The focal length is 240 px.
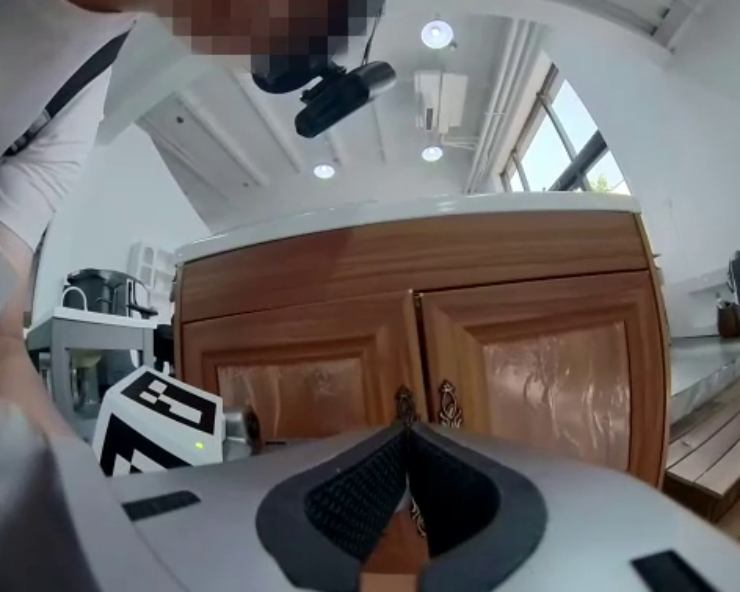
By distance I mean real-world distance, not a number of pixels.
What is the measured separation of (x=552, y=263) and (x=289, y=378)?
0.984 ft

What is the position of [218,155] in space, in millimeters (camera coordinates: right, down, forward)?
(-5039, -4536, 6687)

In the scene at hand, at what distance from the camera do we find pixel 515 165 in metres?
4.819

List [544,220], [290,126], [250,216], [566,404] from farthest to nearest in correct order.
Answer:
[250,216], [290,126], [544,220], [566,404]

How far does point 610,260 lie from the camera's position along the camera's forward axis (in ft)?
0.623

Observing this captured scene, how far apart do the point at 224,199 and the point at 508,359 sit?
1108.9cm

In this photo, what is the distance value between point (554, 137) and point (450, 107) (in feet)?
8.017

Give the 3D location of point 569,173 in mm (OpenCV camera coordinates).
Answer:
(3285, -2147, 2933)

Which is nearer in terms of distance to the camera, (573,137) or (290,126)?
(573,137)

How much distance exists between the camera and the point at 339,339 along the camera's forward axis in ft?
0.759

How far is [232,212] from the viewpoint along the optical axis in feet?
28.423

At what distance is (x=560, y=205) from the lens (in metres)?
0.214

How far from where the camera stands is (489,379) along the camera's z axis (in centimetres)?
20.0

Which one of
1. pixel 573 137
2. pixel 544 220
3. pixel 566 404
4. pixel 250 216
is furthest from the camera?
pixel 250 216

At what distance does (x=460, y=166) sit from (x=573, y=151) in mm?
4675

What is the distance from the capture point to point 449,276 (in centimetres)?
22.3

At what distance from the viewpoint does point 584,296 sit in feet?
0.633

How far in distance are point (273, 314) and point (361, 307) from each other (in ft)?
0.315

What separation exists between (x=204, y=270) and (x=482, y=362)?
0.342 metres

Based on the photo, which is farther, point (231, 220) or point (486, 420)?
point (231, 220)

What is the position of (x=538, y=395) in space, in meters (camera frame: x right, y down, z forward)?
(0.164, 0.099, 0.188)

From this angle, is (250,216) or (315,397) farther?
(250,216)

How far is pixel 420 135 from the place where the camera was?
6326 mm
